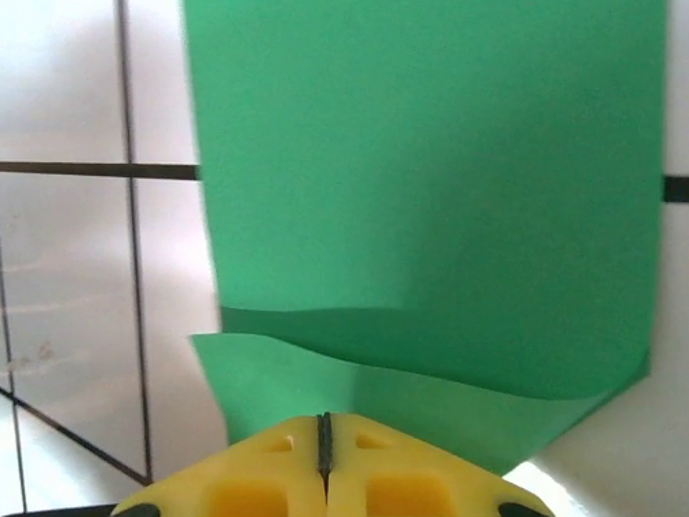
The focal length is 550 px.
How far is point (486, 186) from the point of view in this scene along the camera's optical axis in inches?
3.68

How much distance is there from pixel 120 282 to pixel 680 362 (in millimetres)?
145

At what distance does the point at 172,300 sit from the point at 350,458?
0.299ft

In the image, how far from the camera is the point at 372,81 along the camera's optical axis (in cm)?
10.3

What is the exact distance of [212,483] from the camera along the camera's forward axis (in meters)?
0.070

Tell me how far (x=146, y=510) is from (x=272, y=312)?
0.222ft

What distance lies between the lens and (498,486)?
6.9 centimetres

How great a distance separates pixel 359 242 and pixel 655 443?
0.196 feet

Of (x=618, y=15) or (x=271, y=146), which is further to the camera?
(x=271, y=146)

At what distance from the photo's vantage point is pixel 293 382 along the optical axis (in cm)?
12.5

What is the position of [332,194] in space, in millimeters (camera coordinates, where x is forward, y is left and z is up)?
(113, 3, 13)

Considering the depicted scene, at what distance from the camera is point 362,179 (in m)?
0.108

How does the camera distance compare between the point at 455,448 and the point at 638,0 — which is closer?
the point at 638,0

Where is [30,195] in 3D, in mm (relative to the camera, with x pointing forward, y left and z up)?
(192, 115, 23)

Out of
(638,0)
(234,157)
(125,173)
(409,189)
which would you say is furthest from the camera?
(125,173)

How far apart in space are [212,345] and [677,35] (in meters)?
0.117

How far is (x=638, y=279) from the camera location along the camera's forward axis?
0.083m

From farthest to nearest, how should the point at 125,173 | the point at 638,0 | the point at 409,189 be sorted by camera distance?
the point at 125,173, the point at 409,189, the point at 638,0

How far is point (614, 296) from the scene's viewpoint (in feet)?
0.278

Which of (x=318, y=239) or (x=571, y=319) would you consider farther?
(x=318, y=239)

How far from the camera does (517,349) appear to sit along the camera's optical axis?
0.094 meters

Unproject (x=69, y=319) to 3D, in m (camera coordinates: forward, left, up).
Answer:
(0.188, 0.098, -0.022)
